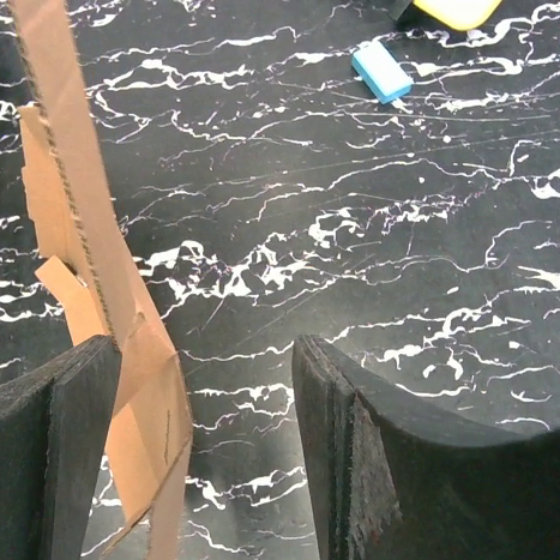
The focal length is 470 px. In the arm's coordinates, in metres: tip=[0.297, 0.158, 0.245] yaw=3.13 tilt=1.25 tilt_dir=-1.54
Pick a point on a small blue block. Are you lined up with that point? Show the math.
Small blue block: pixel (374, 62)
Spot straight below the gripper: (244, 422)
Error right in the picture ≈ 0.129 m
Error up in the picture ≈ 0.320 m
Picture right, in the arm's axes = (cos(yaw), sin(yaw)) = (cos(3.13), sin(3.13)) = (-1.000, 0.012)
Picture up, in the arm's axes = (-sin(yaw), cos(yaw)) = (-0.012, -1.000)
Move = error right × picture right + error up × picture up = 0.129 × (-1.000, 0.012) + 0.320 × (-0.012, -1.000) = (-0.133, -0.318) m
Target = tip + move = (0.297, 0.158) + (-0.133, -0.318) = (0.164, -0.160) m
Length of the move = √((-0.133)² + (-0.318)²) = 0.345 m
Lined up (within 0.02 m)? 0.345 ≥ 0.02, so no
